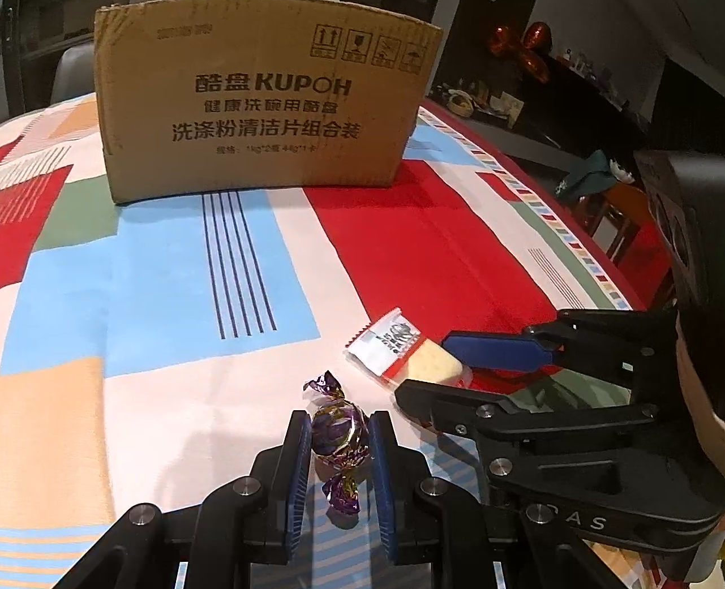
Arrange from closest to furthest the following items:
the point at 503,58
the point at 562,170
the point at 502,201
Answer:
the point at 502,201
the point at 503,58
the point at 562,170

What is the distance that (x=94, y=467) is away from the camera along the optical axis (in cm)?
9.9

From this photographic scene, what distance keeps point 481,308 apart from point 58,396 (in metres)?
0.251

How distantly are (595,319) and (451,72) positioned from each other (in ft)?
8.821

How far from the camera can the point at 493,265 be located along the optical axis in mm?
263

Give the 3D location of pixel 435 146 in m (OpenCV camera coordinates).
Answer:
(0.097, -0.195, 0.423)

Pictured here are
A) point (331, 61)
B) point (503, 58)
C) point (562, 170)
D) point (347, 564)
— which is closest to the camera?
point (347, 564)

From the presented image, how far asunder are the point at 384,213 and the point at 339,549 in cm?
23.1

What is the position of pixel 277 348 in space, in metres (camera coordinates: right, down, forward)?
(-0.041, 0.026, 0.164)

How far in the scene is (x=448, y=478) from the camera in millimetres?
138

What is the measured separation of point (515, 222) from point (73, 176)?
1.435ft

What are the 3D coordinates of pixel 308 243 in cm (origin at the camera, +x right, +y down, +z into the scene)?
(-3.5, -3.3, 22.3)

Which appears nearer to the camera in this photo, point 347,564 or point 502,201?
point 347,564

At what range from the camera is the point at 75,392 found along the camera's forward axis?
0.383ft

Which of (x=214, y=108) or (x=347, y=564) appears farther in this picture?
(x=214, y=108)

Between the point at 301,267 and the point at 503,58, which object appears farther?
the point at 503,58

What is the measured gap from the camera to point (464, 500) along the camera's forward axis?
7.0 centimetres

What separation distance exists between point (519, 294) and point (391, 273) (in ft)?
0.345

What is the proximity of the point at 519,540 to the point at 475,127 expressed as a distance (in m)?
2.574

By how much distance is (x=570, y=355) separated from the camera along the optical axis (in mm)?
144

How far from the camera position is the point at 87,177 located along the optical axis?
0.230 meters

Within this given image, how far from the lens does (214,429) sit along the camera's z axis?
128mm

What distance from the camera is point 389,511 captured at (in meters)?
0.070
